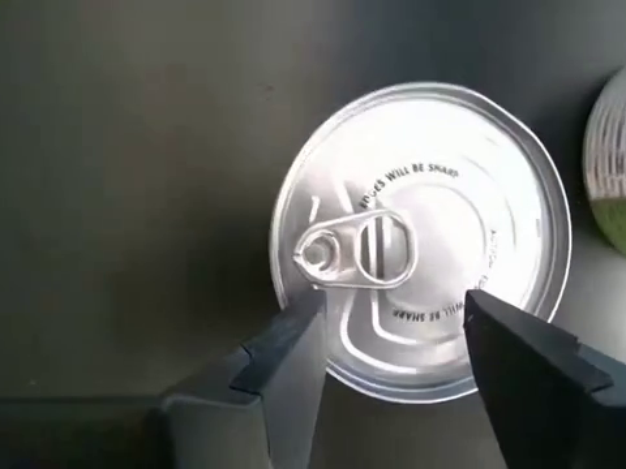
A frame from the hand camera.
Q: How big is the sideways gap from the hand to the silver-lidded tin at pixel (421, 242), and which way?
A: 0.5 centimeters right or so.
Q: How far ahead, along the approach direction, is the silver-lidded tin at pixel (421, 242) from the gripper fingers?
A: 0.9 centimeters forward.
